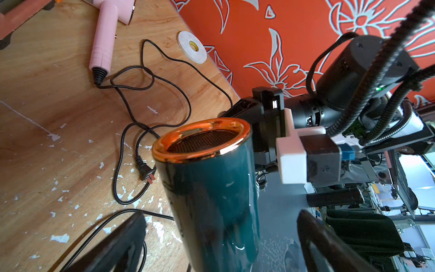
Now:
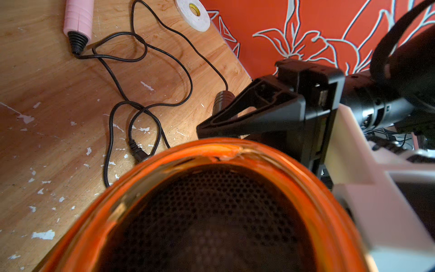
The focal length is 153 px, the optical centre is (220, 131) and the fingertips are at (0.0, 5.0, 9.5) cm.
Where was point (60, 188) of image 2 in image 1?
[76, 197]
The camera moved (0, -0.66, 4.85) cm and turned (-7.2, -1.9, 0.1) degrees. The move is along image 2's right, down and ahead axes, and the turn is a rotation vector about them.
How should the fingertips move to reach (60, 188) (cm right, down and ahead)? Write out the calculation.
Same point in image 1: (76, 197)
Lens distortion: small
With the camera's turn undone = (76, 197) rotated by (7.2, 1.9, -0.1) degrees = (91, 174)
Disparity in x = 91 − 60 = 31 px
Pixels from centre = 91 − 220 = -129 px
Depth = (focal length × move right − pixels from centre × move ahead) / disparity = (153 × 0 − (-129) × 4.85) / 31 = (0 − (-625.65)) / 31 = 625.65 / 31 = 20.2 cm
Right of the camera ≈ -21.2 cm
Down from the camera ≈ 7.1 cm
Offset = (right, down, depth) − fingertips = (-21.2, 7.1, 20.2) − (0.0, 5.0, 9.5) = (-21.2, 2.1, 10.7) cm
If I closed now, would that point be between the fingertips? no
